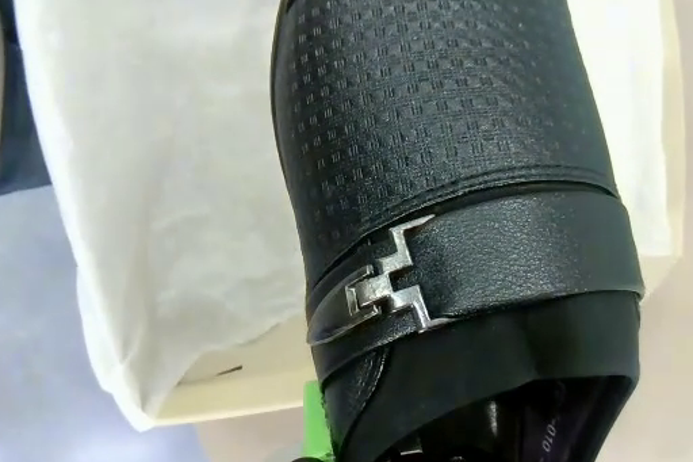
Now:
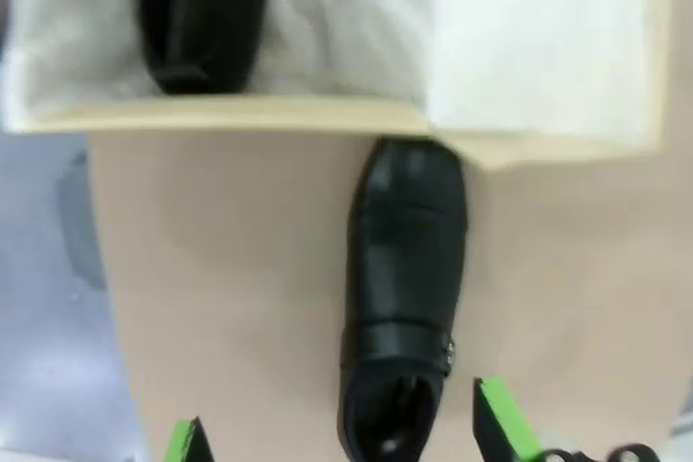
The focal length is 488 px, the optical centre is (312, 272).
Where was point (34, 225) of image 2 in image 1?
[66, 345]
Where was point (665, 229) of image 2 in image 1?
[683, 313]
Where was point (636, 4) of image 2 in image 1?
[646, 130]
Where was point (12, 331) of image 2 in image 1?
[62, 445]
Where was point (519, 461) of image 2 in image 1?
on the gripper
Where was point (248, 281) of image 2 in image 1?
hidden
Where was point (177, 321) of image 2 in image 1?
out of view
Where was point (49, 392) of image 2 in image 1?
out of view
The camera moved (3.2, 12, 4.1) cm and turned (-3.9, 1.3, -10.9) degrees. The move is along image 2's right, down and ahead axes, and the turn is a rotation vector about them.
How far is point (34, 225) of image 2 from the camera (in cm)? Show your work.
Same point in image 1: (66, 345)
Lens distortion: too large to triangulate
Depth by eye ≈ 127.5 cm
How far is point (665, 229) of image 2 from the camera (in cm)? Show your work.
Same point in image 1: (683, 313)
Lens distortion: too large to triangulate
Depth by eye ≈ 35.6 cm
